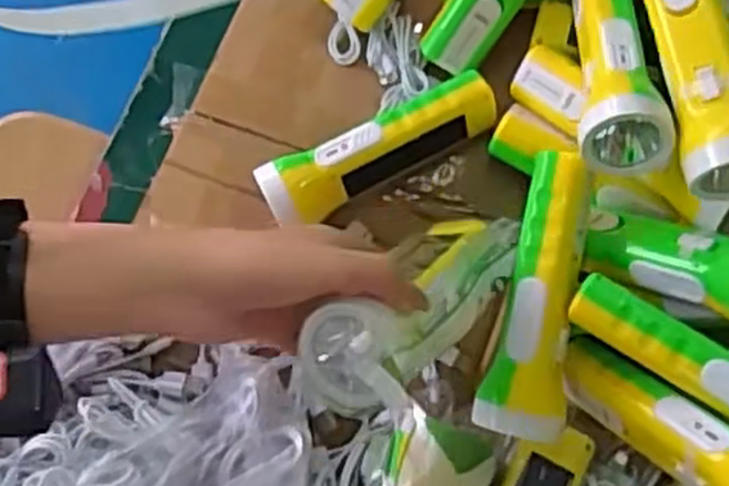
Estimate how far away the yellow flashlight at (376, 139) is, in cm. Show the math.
Edges: (267, 204), (497, 100)
Real size: about 17.1 cm
Size in pixels = sqrt((497 - 267)^2 + (204 - 100)^2) = 252 px
Focal length: about 900 px
Depth = focal length * real size / size in pixels = 900 * 17.1 / 252 = 61.1 cm
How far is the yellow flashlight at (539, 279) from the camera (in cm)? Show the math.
Edges: (582, 159), (512, 438)
Real size: about 17.2 cm
Size in pixels = sqrt((582 - 512)^2 + (438 - 159)^2) = 288 px
Depth = focal length * real size / size in pixels = 900 * 17.2 / 288 = 53.8 cm
